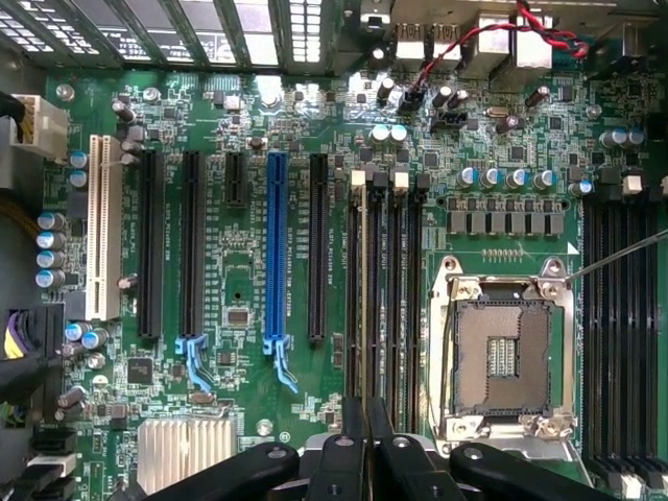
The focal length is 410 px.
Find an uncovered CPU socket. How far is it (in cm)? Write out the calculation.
Position in the image: (499, 329)
Endpoints: (429, 356), (572, 358)
Apparent size = sqrt((572 - 429)^2 + (358 - 356)^2) = 143 px
Physical size: about 7.7 cm
Depth = focal length * physical size / apparent size = 410 * 7.7 / 143 = 22.1 cm
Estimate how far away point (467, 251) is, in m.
0.21
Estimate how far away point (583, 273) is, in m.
0.20
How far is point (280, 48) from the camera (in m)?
0.19
